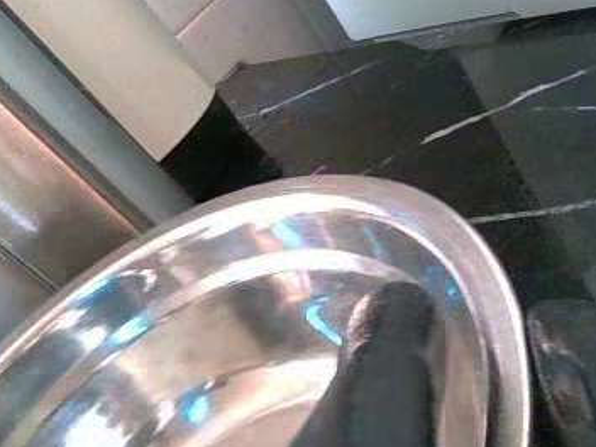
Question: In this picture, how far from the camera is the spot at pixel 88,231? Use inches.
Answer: I'd estimate 9.6in.

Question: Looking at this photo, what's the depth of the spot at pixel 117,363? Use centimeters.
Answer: I'd estimate 19.1cm.

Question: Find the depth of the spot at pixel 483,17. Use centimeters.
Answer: I'd say 37.4cm.

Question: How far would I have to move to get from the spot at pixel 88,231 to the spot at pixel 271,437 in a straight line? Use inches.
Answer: Around 4.5in, point to point.

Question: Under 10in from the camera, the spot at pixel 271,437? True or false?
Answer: True

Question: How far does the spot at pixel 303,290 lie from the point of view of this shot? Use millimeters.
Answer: Around 166mm.

